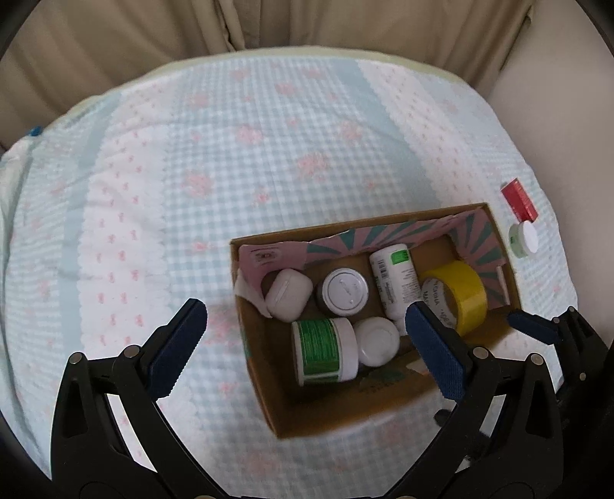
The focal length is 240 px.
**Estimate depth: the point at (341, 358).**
19.0 cm

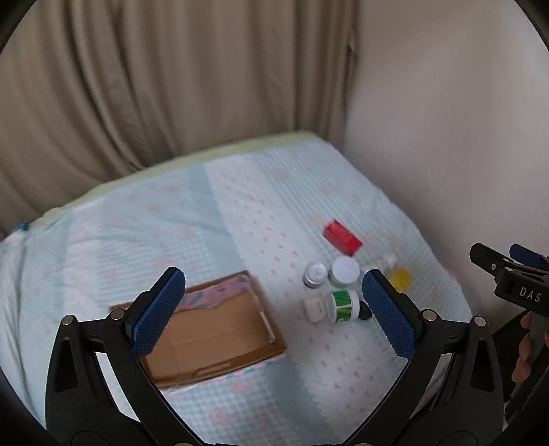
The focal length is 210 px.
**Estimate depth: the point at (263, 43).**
58.1 cm

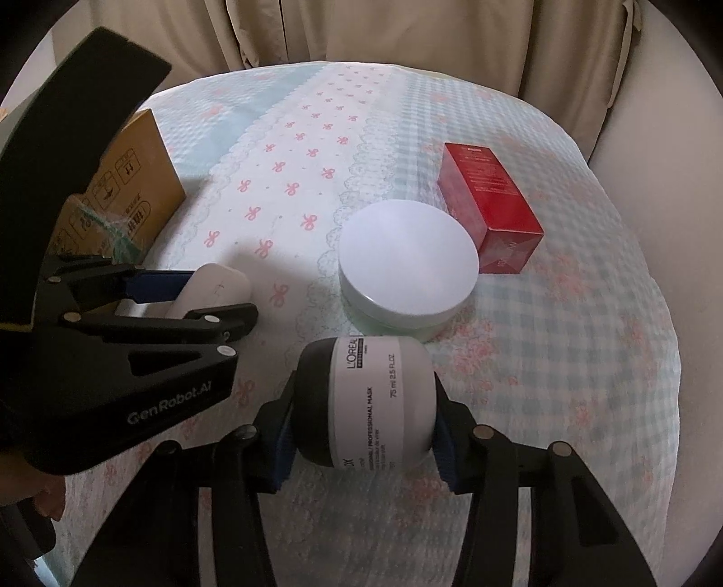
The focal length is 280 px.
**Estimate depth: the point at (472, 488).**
6.1 cm

